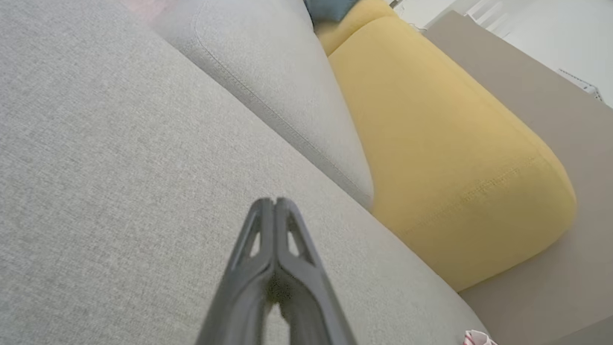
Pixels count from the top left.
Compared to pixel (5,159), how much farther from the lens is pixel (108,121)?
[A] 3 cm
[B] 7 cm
[B]
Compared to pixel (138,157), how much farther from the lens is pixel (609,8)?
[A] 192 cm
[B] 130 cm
[B]
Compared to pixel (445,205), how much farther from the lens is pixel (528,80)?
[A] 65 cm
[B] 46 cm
[B]
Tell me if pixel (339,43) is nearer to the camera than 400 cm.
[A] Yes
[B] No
[A]
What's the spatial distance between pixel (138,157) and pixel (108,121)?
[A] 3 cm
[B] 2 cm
[A]
